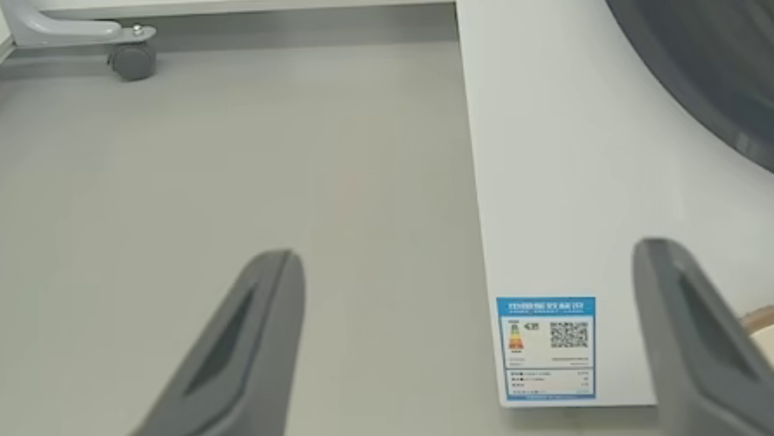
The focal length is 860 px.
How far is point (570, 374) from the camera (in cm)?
58.5
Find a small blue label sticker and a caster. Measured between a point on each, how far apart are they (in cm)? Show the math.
Small blue label sticker: pixel (545, 323), depth ≈ 56.0 cm
Caster: pixel (129, 58), depth ≈ 107.6 cm
Offset across the image ≈ 50.6 cm
Depth offset = 107.6 − 56.0 = 51.6 cm
Straight-line distance = √(offset across the image² + depth offset²) = √(50.6² + 51.6²) = 72.3 cm
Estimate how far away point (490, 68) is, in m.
0.458
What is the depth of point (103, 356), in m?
0.702
